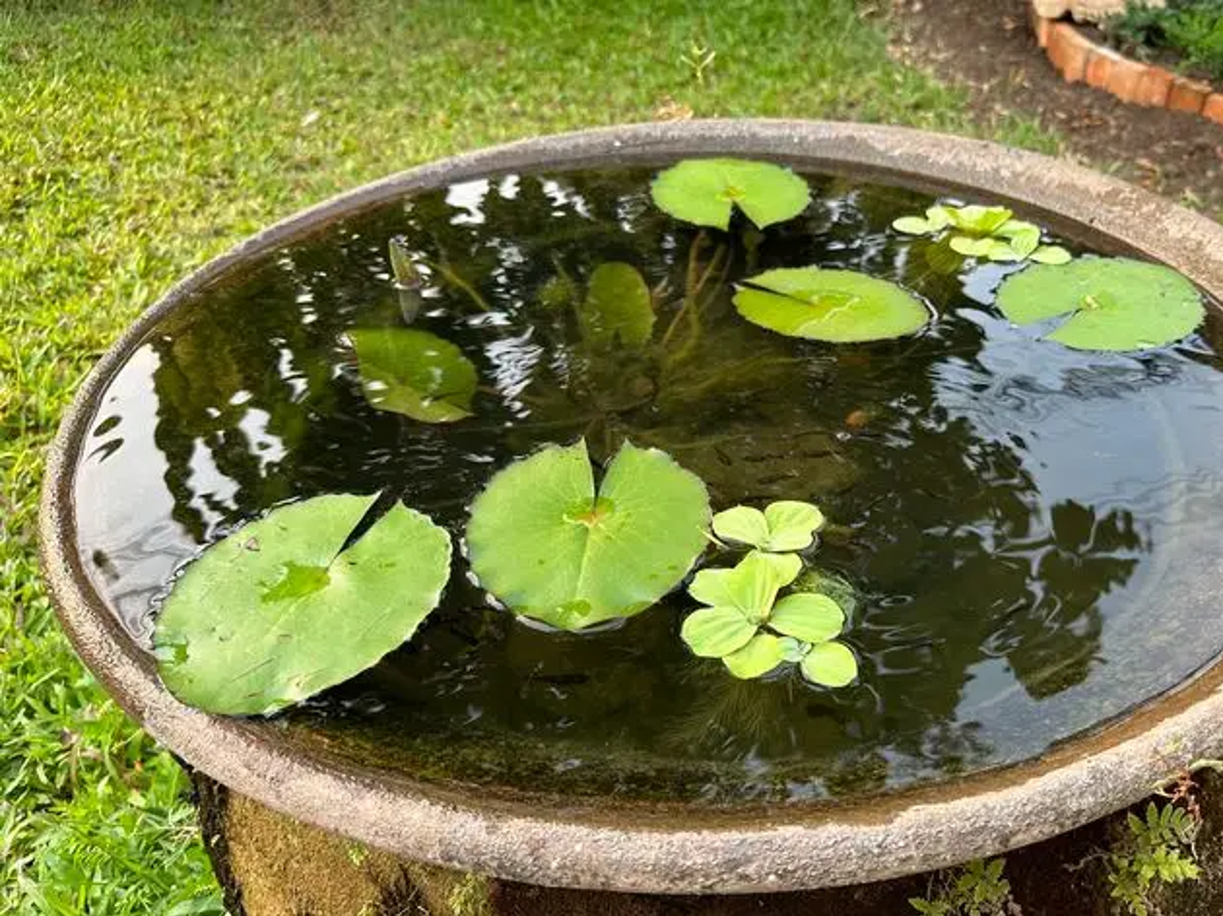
Along its longest axis, how long is the pale green leaf at (297, 604)? Reply in plain English.
Measured end to end, the pale green leaf at (297, 604) is approximately 7.0 in.

